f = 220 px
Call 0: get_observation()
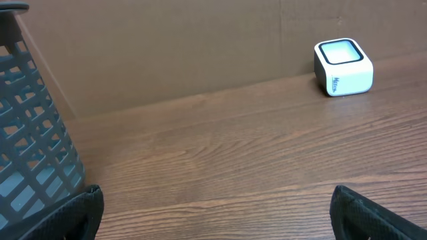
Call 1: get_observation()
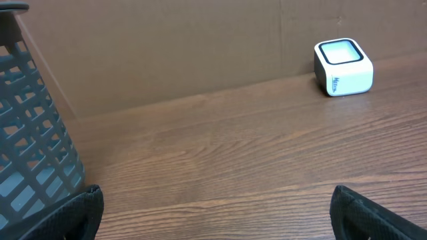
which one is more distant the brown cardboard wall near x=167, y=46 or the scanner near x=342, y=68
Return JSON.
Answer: {"answer": "brown cardboard wall"}
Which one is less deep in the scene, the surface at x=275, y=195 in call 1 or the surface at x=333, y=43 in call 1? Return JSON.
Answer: {"answer": "surface at x=275, y=195 in call 1"}
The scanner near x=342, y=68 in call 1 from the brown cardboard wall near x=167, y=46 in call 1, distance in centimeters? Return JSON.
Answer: {"answer_cm": 42.6}
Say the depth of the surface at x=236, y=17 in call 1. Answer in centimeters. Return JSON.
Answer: {"answer_cm": 54.4}
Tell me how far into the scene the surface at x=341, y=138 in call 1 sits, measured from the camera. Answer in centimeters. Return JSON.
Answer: {"answer_cm": 35.0}
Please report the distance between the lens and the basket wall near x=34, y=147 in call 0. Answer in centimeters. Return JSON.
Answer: {"answer_cm": 23.7}
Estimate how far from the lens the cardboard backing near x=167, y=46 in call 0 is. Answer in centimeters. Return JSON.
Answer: {"answer_cm": 58.3}
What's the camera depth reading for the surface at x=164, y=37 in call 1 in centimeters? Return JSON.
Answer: {"answer_cm": 57.3}
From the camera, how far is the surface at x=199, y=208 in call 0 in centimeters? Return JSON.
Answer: {"answer_cm": 29.3}
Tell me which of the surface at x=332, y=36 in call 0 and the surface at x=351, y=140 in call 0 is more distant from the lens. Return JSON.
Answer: {"answer": "surface at x=332, y=36 in call 0"}
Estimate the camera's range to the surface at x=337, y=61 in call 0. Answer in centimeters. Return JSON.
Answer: {"answer_cm": 45.4}
